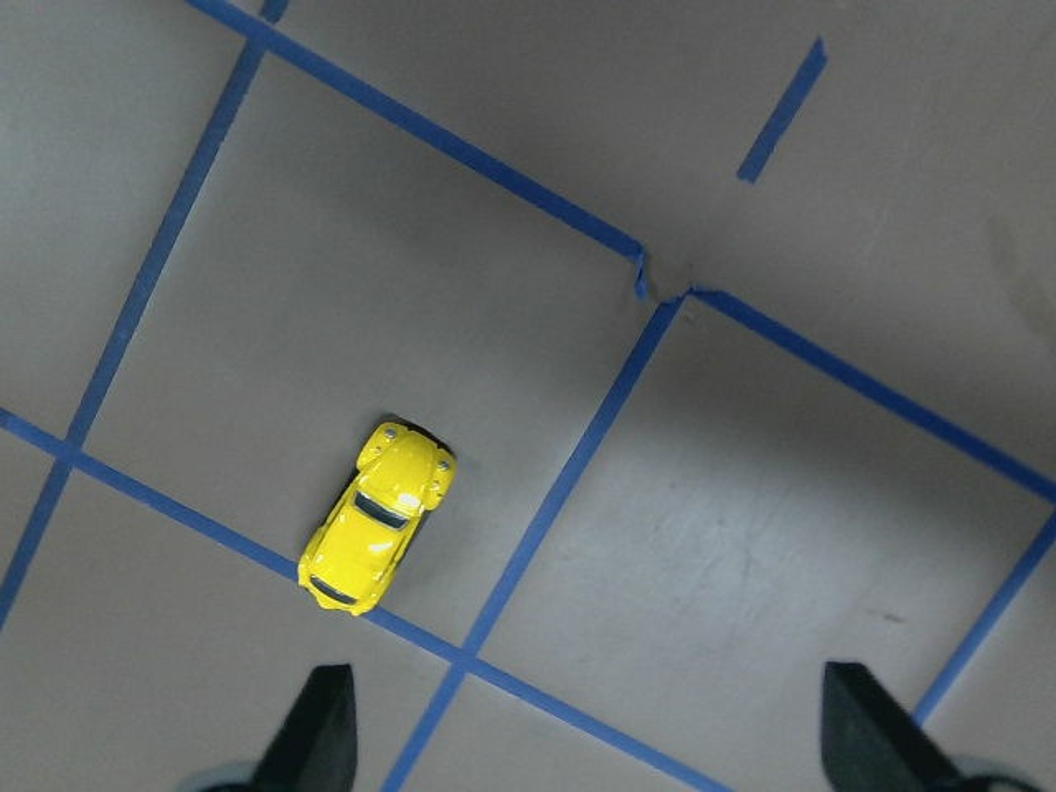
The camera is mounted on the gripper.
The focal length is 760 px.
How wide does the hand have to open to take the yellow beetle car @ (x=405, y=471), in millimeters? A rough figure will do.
Roughly 39 millimetres
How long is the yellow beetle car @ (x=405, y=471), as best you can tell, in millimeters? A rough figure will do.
Roughly 99 millimetres
